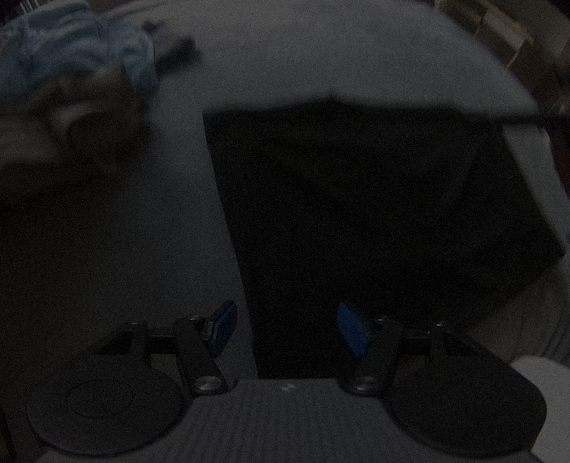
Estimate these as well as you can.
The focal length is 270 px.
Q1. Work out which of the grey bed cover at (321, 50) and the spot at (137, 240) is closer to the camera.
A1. Should be the spot at (137, 240).

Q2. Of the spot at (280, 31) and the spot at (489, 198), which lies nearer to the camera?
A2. That would be the spot at (489, 198).

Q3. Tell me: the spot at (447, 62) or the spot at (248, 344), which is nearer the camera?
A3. Pretty sure it's the spot at (248, 344).

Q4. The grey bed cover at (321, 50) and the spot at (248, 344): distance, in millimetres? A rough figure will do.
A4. I get 407 millimeters.

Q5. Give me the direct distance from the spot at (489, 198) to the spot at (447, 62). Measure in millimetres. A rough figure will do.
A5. About 371 millimeters.

